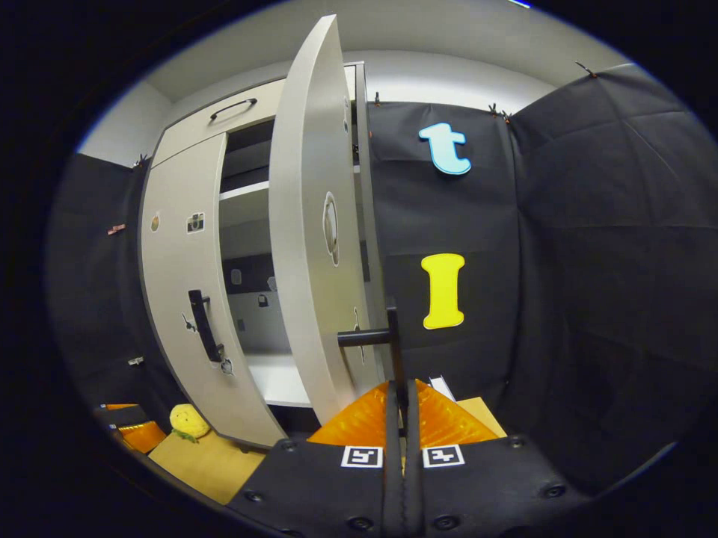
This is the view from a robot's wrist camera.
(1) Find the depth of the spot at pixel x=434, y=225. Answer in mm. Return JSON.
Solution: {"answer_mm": 781}
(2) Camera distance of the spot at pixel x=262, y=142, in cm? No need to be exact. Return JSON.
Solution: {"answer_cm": 46}
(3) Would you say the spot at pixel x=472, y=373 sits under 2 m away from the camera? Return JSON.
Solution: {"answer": true}
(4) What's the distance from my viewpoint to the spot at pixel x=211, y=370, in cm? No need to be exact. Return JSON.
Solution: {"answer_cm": 37}
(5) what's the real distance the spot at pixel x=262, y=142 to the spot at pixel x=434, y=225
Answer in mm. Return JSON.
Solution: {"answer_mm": 614}
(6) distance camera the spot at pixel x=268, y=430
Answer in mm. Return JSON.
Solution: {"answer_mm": 385}
